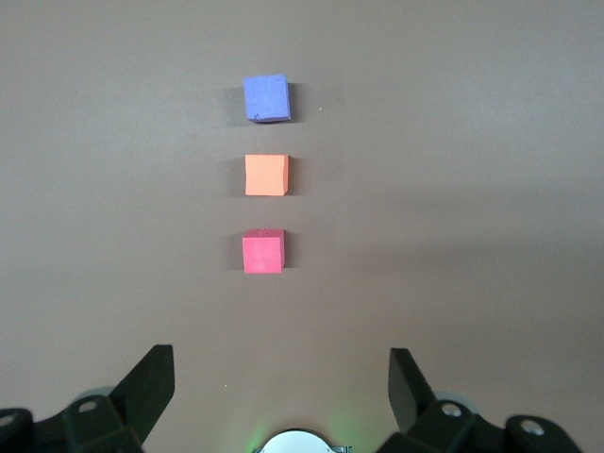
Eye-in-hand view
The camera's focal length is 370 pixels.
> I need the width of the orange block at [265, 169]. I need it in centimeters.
Close to 6.1cm.
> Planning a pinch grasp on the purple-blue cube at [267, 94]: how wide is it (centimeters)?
Approximately 6.2cm.
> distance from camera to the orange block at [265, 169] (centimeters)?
54.5cm, roughly.
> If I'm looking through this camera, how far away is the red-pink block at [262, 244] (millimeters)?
About 575mm from the camera.
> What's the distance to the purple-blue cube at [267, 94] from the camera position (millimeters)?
It's about 529mm away.
